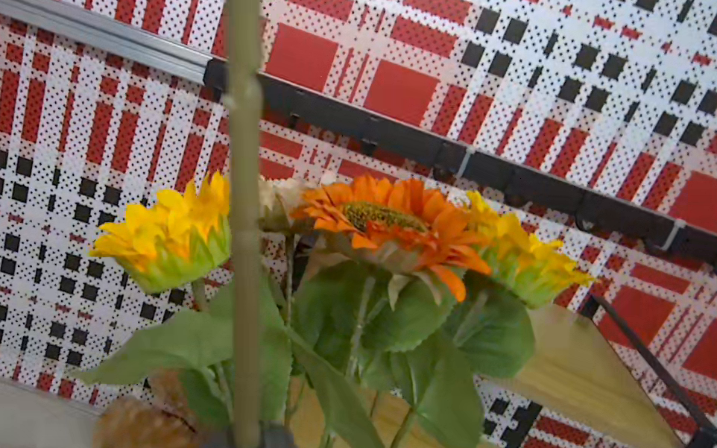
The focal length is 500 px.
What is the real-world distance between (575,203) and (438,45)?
0.214m

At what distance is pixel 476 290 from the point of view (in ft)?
1.187

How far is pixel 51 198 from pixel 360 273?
0.446m

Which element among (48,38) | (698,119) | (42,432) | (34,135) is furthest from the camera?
(698,119)

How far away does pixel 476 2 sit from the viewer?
54.1 centimetres

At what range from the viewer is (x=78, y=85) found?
50.4 centimetres

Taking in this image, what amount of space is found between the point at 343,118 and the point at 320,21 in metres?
0.099

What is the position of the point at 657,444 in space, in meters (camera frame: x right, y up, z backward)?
(0.192, -0.136, -0.411)

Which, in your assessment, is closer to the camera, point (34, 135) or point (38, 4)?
point (38, 4)

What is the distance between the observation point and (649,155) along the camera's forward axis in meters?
0.635

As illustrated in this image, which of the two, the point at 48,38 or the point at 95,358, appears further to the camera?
the point at 95,358

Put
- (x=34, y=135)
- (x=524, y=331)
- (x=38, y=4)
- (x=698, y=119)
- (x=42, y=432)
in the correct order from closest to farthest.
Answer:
(x=524, y=331)
(x=38, y=4)
(x=34, y=135)
(x=42, y=432)
(x=698, y=119)

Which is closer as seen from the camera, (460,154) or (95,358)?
(460,154)

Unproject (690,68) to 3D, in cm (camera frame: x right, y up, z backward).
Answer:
(33.5, 15.6, -60.5)

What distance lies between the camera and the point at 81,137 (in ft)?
1.732

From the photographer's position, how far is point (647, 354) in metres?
0.487

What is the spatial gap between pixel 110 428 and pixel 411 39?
19.94 inches

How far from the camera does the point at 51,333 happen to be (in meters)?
0.622

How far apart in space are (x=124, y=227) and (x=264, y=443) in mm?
183

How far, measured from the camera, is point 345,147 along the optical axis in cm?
58.3

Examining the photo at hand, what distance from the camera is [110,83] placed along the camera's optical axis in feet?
1.670

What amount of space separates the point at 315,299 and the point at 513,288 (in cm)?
11.8

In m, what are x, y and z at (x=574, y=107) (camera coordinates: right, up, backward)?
(0.223, 0.121, -0.601)
